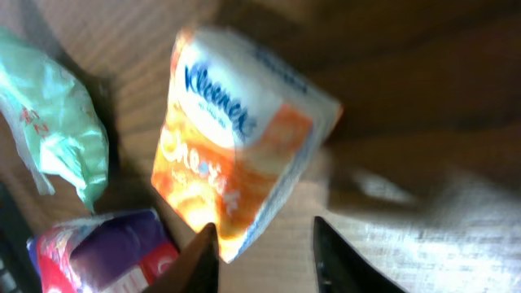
tool tip to the pale green packet along axis: 77 mm
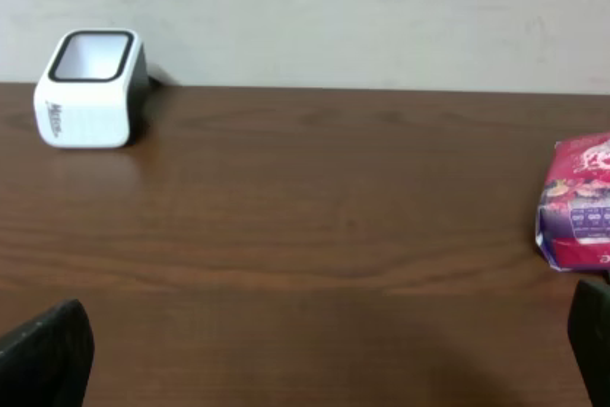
tool tip to the white barcode scanner along axis: 350 mm
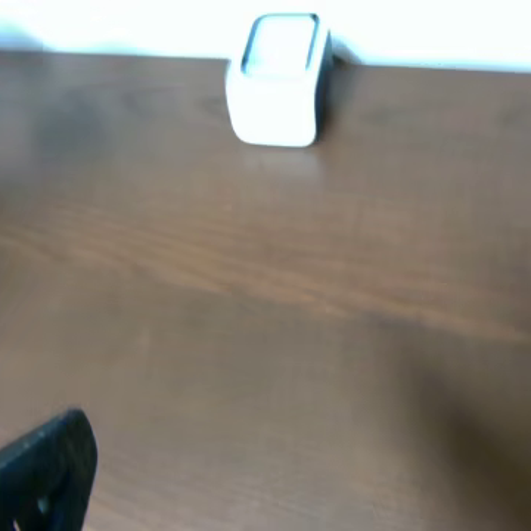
tool tip to the white barcode scanner along axis: 411 mm
